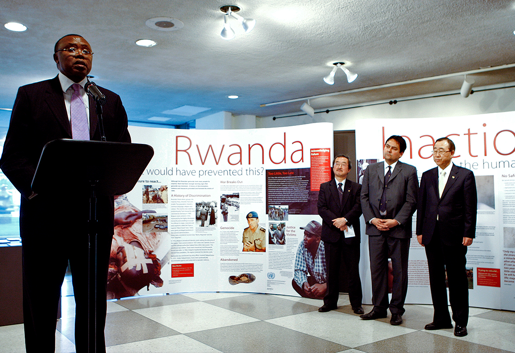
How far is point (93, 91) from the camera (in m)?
1.638
